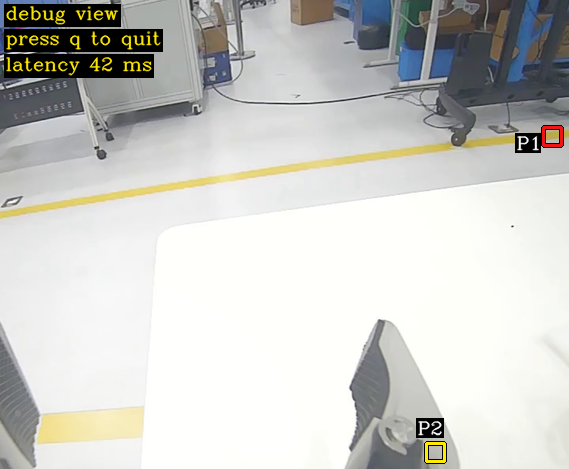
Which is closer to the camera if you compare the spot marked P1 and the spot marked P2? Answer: The spot marked P2.
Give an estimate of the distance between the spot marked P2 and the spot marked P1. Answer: 273.0 centimeters.
